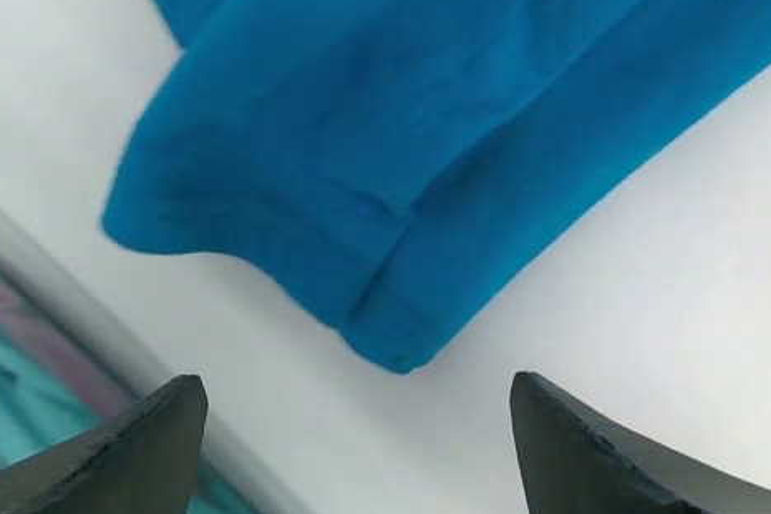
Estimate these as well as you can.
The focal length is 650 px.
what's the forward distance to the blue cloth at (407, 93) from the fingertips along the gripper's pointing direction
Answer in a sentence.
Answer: In the pointing direction, the distance still to close between the jaws and the blue cloth at (407, 93) is 6.1 centimetres.
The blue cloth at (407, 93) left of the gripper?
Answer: No.
